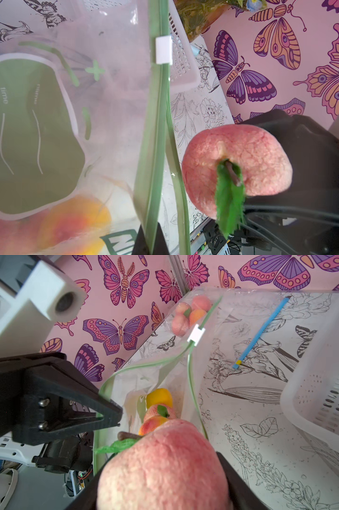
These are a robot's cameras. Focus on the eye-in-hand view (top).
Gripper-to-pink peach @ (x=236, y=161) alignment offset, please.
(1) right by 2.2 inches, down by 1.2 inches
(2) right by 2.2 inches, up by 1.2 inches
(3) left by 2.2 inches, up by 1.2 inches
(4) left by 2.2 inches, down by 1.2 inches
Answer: 2
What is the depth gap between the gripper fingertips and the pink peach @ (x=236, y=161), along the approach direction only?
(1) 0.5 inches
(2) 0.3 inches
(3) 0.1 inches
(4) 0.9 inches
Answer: 4
